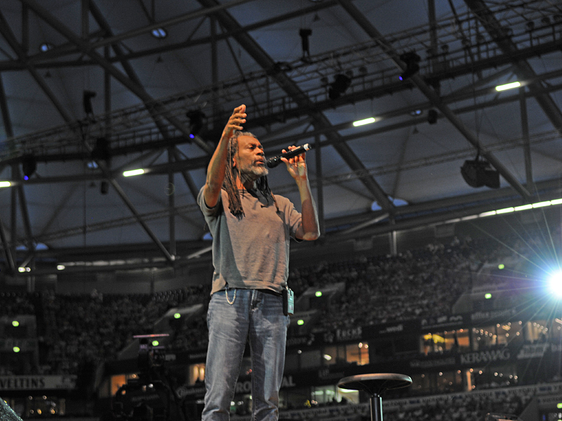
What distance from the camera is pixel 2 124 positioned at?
23022 mm

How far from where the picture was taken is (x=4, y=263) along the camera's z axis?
32926 mm

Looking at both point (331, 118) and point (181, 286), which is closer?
point (331, 118)

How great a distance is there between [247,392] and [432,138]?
10073mm

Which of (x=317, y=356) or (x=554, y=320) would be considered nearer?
(x=554, y=320)

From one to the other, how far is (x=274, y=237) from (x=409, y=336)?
64.9 ft

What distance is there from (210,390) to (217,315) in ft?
1.01

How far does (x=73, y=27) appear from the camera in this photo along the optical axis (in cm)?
1983

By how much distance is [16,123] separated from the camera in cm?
2294

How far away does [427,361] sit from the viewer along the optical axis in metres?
21.2

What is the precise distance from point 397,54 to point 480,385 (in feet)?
32.0

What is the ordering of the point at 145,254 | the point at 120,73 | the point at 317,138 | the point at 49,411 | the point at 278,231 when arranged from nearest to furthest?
the point at 278,231 → the point at 120,73 → the point at 317,138 → the point at 49,411 → the point at 145,254

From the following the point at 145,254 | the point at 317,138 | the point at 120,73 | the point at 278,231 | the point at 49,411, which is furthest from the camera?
the point at 145,254

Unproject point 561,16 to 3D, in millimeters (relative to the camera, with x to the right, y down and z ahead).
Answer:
(5866, -4078, 14820)

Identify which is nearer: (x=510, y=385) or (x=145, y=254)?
(x=510, y=385)

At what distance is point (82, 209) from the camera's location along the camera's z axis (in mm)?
27229

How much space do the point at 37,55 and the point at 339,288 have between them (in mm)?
15191

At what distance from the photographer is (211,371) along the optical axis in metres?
2.90

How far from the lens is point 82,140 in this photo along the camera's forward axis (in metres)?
18.0

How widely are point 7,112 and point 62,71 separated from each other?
2473mm

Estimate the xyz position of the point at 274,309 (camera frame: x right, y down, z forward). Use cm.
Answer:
(-3, 42, 299)

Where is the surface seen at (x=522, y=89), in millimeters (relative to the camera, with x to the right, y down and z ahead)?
(6177, -3097, 18098)

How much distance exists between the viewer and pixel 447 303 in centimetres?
2318
